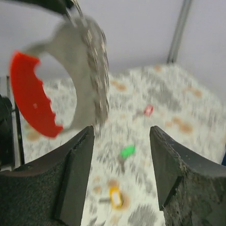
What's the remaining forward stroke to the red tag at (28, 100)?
2.2 centimeters
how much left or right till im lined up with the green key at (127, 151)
right: 1.2 centimeters
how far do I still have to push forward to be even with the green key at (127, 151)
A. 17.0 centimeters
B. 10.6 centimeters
A. 17.0 centimeters
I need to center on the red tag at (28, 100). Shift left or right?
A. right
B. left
B. left
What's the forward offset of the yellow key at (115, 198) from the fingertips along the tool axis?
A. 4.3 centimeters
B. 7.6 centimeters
A. 4.3 centimeters
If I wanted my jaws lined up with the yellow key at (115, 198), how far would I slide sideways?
left: 1.5 centimeters
